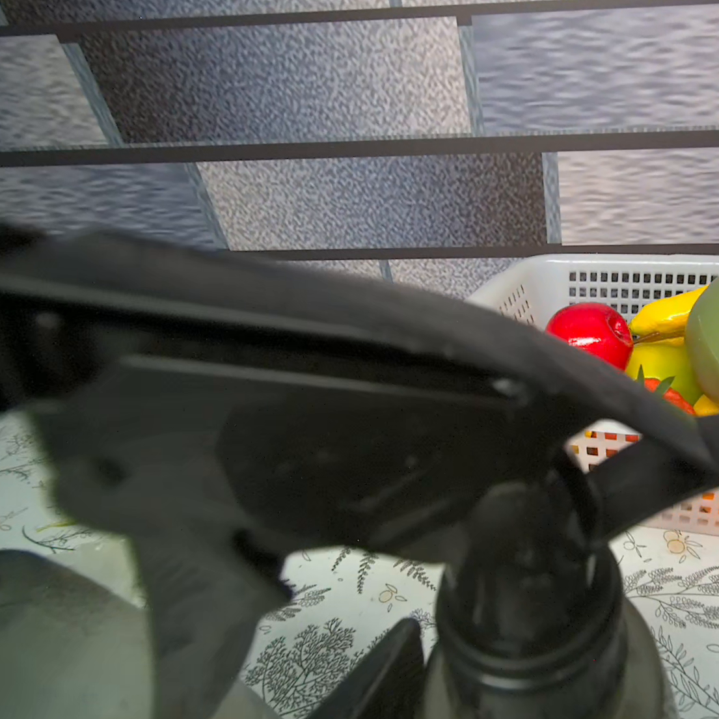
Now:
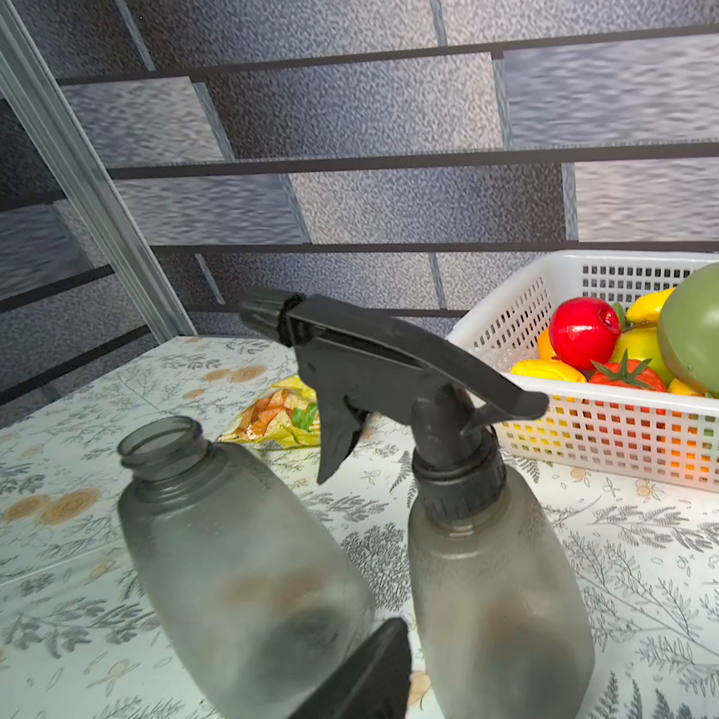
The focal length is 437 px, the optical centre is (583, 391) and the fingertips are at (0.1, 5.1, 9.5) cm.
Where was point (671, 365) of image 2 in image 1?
[708, 383]
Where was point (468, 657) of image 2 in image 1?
out of view
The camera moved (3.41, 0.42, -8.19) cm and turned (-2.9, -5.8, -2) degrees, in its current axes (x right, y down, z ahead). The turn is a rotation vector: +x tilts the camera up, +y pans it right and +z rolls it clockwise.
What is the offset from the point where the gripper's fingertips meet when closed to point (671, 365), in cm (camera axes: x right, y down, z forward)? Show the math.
Match in image 1: (708, 383)
Lens distortion: small
With the camera's turn undone = (708, 383) rotated by (2.9, 5.8, 2) degrees = (758, 365)
Disparity in x = 758 - 671 = 87 px
Pixels from centre = 758 - 583 = 175 px
Depth = (focal length * move right - pixels from centre * move ahead) / disparity = (437 * 3.41 - 175 * (-8.19)) / 87 = (1490.17 - (-1433.25)) / 87 = 2923.42 / 87 = 33.6 cm
Right of the camera = (x - centre x) * depth / focal length = (671 - 583) * 33.6 / 437 = 6.8 cm
Down from the camera = (y - centre y) * depth / focal length = (365 - 391) * 33.6 / 437 = -2.0 cm
Offset = (right, down, depth) - fingertips = (6.8, -2.0, 33.6) - (0.1, 5.1, 9.5) = (6.7, -7.1, 24.1) cm
If I closed now, would that point be between the fingertips? no
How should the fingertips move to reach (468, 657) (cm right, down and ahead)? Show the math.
Match in image 1: out of view, so can't triangulate
Depth by eye ≈ 17.0 cm
Right of the camera ≈ -4.5 cm
Down from the camera ≈ 9.7 cm
Offset = (right, down, depth) - fingertips = (-4.5, 9.7, 17.0) - (0.1, 5.1, 9.5) = (-4.6, 4.6, 7.5) cm
If I closed now, would that point be between the fingertips? no
